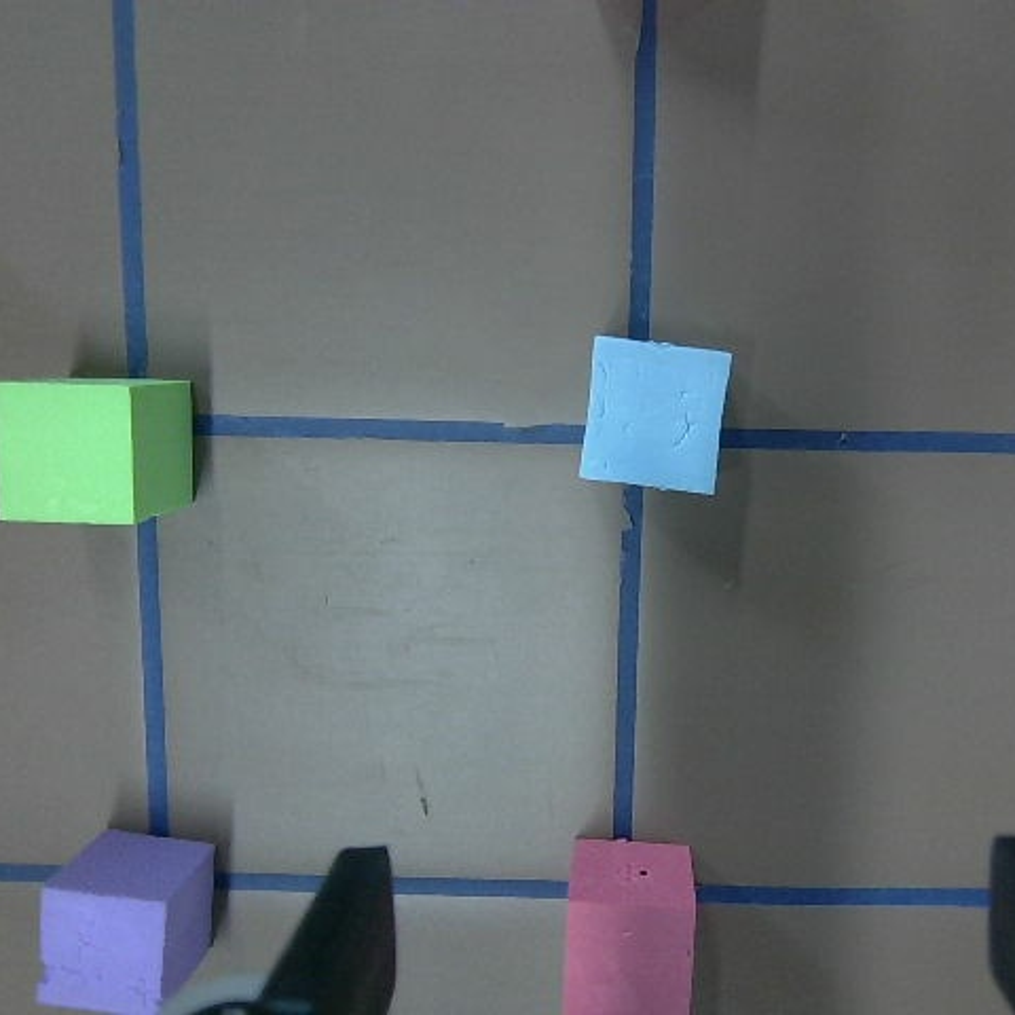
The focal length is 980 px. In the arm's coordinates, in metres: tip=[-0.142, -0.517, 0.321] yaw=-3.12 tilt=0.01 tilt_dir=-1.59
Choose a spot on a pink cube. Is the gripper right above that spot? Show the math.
Pink cube: pixel (631, 923)
Going straight down, the gripper lands at: (638, 558)
Error right in the picture ≈ -0.008 m
Error up in the picture ≈ -0.160 m
Picture right, in the arm's axes = (cos(yaw), sin(yaw)) = (cos(-3.12), sin(-3.12)) = (-1.000, -0.022)
Picture up, in the arm's axes = (-sin(yaw), cos(yaw)) = (0.022, -1.000)
Move = error right × picture right + error up × picture up = -0.008 × (-1.000, -0.022) + (-0.160) × (0.022, -1.000) = (0.004, 0.160) m
Goal = tip + move = (-0.142, -0.517) + (0.004, 0.160) = (-0.138, -0.357) m
Distance to move = √(0.004² + 0.160²) = 0.160 m
Lined up (within 0.02 m)? 0.160 ≥ 0.02, so no
